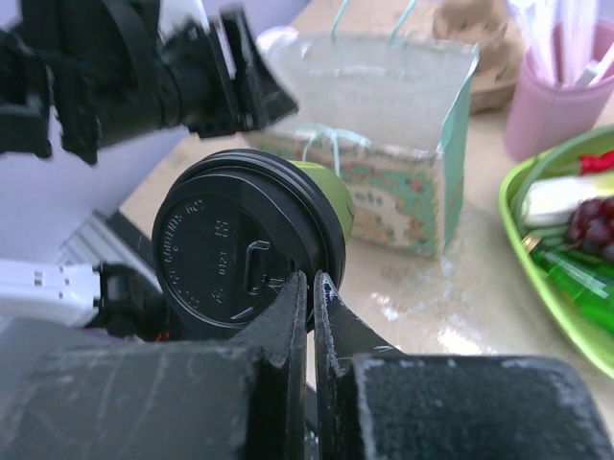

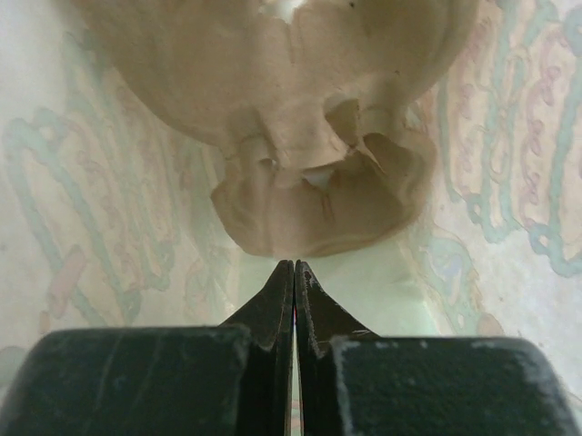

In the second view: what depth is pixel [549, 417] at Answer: 3 centimetres
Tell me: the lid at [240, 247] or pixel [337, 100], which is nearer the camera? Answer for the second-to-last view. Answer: the lid at [240, 247]
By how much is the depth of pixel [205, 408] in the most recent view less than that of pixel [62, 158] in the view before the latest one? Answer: 63 centimetres
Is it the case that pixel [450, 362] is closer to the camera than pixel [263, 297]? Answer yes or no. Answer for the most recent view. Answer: yes
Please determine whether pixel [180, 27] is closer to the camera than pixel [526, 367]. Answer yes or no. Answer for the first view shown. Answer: no
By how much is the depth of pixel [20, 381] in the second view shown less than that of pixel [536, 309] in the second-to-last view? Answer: 43 centimetres
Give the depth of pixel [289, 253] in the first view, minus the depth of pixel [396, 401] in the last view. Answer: 11 centimetres
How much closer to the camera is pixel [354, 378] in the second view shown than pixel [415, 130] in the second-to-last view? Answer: 44 centimetres
